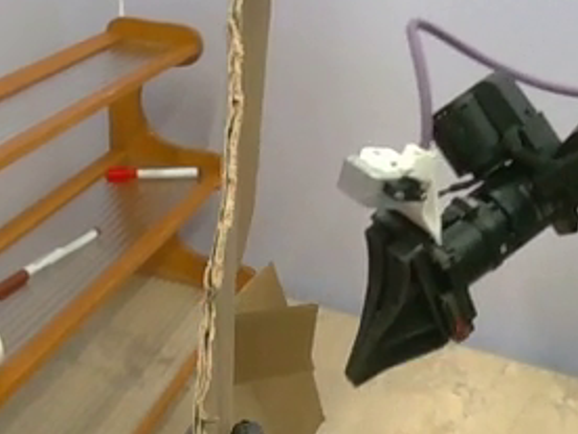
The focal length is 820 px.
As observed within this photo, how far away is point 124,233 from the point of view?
792 millimetres

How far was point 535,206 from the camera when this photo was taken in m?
0.595

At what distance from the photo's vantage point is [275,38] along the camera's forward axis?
0.926 metres

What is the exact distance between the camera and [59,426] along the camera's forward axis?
750 millimetres

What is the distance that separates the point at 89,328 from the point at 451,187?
463mm

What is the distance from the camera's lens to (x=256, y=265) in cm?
104.6

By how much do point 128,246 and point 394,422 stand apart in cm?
31.4

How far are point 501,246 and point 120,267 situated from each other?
325mm

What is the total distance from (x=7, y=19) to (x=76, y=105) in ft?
0.571

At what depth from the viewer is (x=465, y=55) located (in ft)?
2.815

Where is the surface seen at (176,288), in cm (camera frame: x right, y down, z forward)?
(-13.7, 8.8, 98.9)

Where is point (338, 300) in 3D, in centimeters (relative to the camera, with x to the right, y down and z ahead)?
(6.1, 10.7, 102.3)

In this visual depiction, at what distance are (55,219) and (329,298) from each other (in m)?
0.373

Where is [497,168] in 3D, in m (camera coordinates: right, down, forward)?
(0.152, -0.034, 0.605)

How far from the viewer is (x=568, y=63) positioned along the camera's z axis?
82.7 centimetres

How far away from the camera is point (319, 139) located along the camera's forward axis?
3.127 feet

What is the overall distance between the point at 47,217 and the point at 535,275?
53.3 cm

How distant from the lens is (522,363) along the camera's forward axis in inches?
36.11
